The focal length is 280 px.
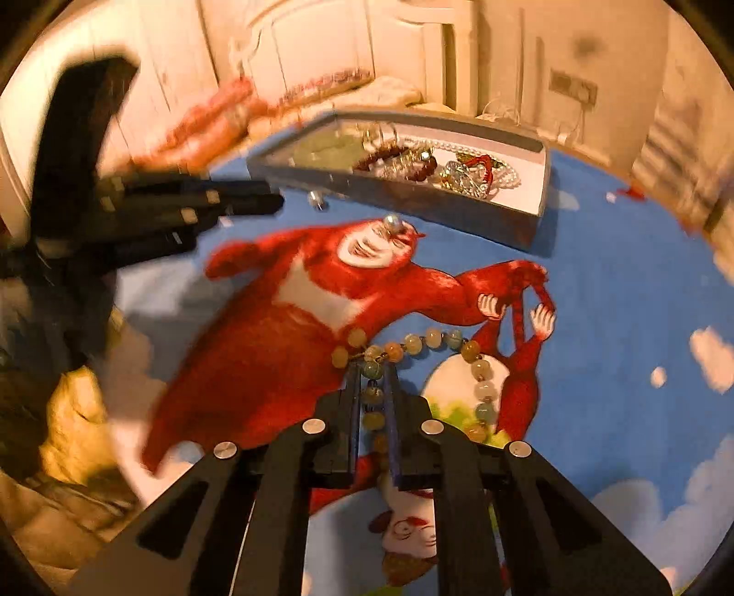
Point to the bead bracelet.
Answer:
(425,342)

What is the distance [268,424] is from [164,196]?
129 millimetres

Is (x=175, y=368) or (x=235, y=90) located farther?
(x=235, y=90)

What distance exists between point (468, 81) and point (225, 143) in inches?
37.72

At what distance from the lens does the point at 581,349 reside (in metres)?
0.129

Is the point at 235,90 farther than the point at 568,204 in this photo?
Yes

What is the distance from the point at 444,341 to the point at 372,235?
9.7 centimetres

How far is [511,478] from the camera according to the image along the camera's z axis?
0.055 metres

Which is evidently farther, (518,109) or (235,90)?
(235,90)

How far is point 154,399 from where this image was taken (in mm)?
140

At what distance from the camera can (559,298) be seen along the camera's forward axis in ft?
0.495

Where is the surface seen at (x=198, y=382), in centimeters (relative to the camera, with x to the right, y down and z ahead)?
(-10.4, 4.8, 14.5)

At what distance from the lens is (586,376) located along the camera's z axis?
118mm

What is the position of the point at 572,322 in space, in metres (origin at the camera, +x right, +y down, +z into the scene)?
(0.124, 0.012, 0.139)

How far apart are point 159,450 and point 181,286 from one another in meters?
0.135

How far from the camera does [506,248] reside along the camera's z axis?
0.181 metres

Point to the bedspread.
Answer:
(620, 284)

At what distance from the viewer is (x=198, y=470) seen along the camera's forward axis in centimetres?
5.4

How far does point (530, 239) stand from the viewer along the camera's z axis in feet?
0.546
